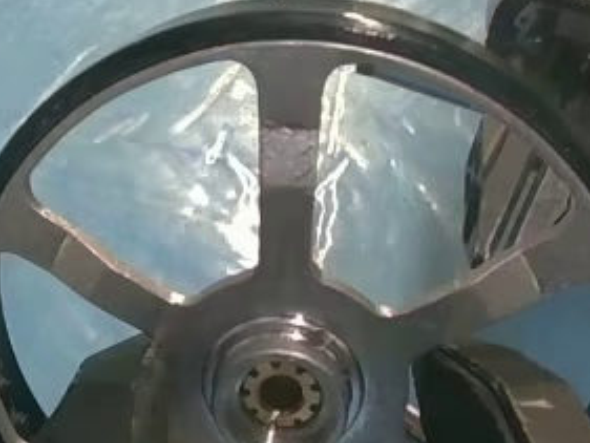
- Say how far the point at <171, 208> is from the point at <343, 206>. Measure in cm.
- about 5.9 cm
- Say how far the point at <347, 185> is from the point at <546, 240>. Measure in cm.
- about 20.2 cm
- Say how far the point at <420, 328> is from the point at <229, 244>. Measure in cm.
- about 16.9 cm
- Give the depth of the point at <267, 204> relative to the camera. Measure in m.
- about 0.091 m
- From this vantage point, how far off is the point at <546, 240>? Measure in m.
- about 0.094 m
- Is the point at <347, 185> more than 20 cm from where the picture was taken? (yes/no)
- yes
